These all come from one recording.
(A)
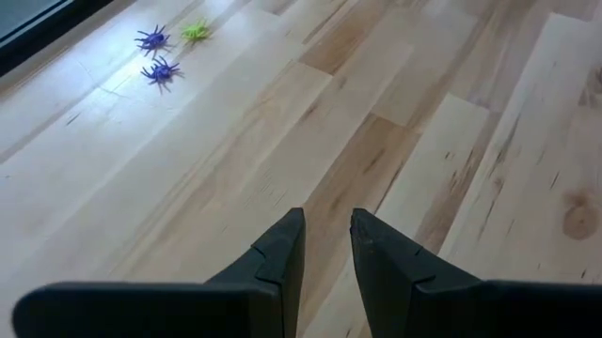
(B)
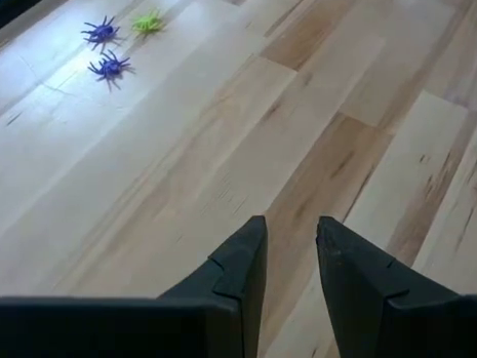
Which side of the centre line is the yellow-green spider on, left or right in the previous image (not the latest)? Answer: left
